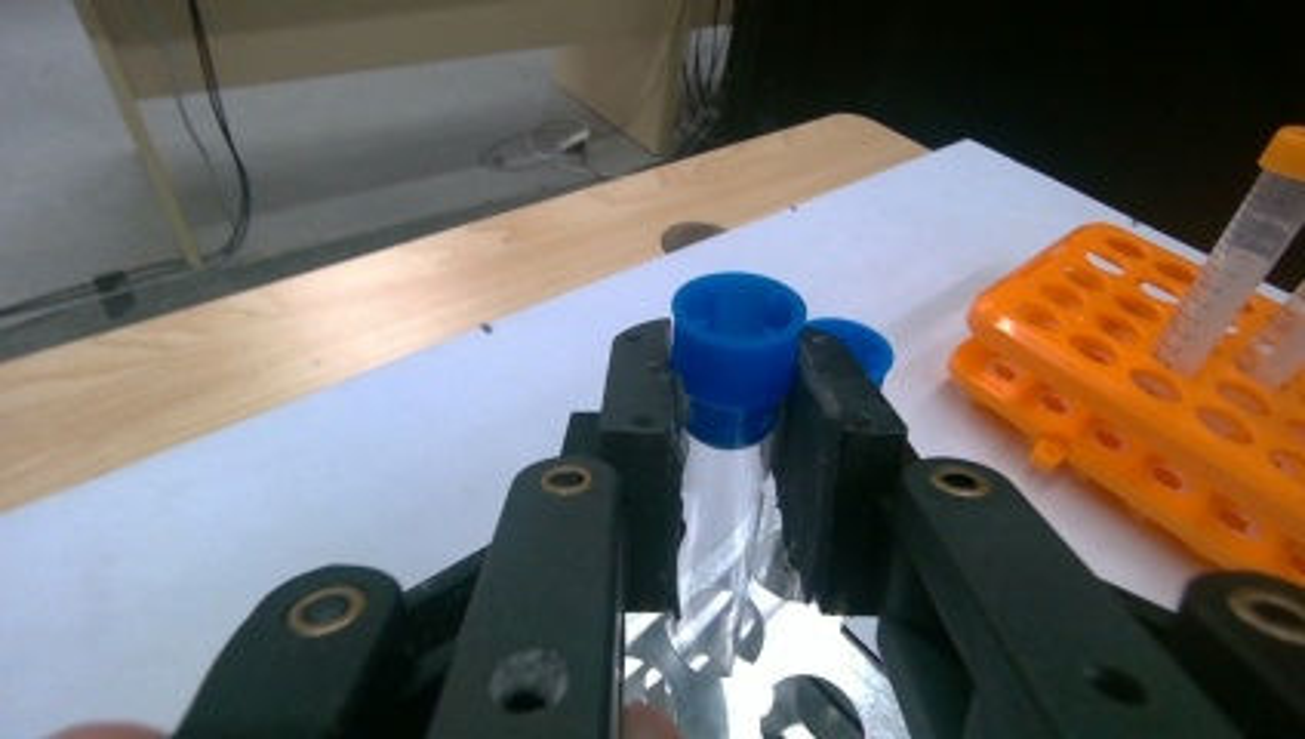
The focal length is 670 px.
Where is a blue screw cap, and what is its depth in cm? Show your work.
Position in the image: (737, 404)
Endpoints: (738, 272), (738, 448)
Apparent size = 448 - 272 = 176 px
Actual size ≈ 2.7 cm
Depth = focal length × actual size / apparent size = 670 × 2.7 / 176 = 10.3 cm
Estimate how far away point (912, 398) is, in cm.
28.5
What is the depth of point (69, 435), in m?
0.25
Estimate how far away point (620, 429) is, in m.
0.08
